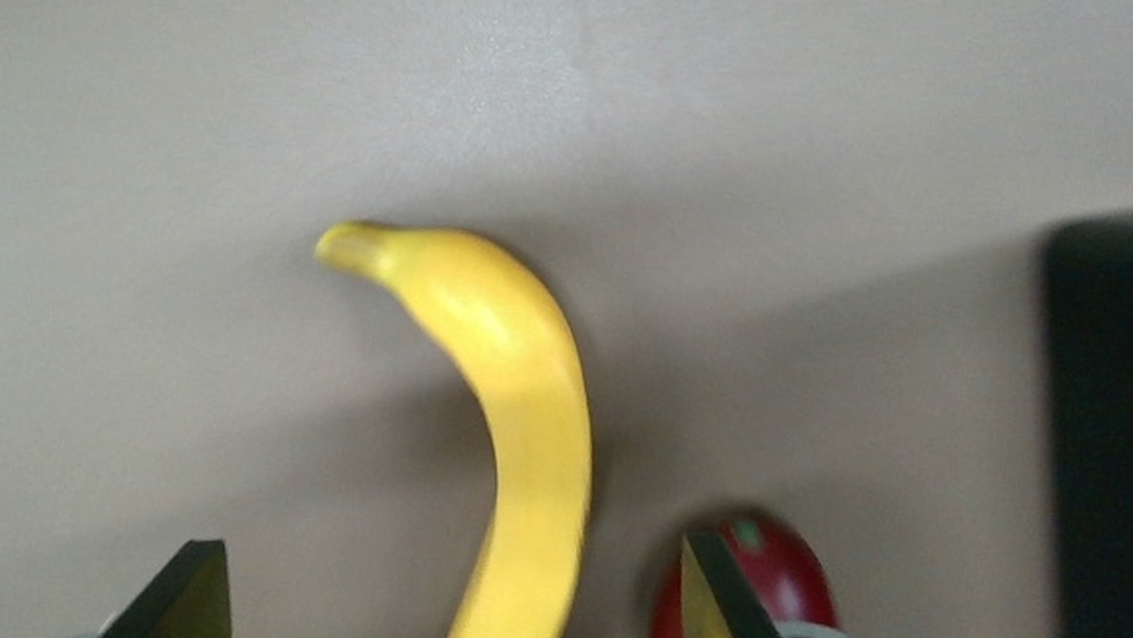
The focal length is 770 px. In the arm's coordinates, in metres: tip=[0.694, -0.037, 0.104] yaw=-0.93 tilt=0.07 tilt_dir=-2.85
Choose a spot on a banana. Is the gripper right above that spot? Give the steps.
Banana: pixel (491, 315)
Spot straight below the gripper: (482, 420)
Gap right in the image ≈ 0.004 m
Gap up in the image ≈ 0.034 m
Image right, in the arm's axes = (cos(yaw), sin(yaw)) = (cos(-0.93), sin(-0.93)) = (0.598, -0.802)
Image up, in the arm's axes = (-sin(yaw), cos(yaw)) = (0.802, 0.598)
Move = gap right · image right + gap up · image up = 0.004 · (0.598, -0.802) + 0.034 · (0.802, 0.598) = (0.030, 0.017) m
New position = tip + move = (0.694, -0.037) + (0.030, 0.017) = (0.724, -0.020) m
Length of the move = √(0.030² + 0.017²) = 0.034 m
Lined up (within 0.02 m)? 0.034 ≥ 0.02, so no
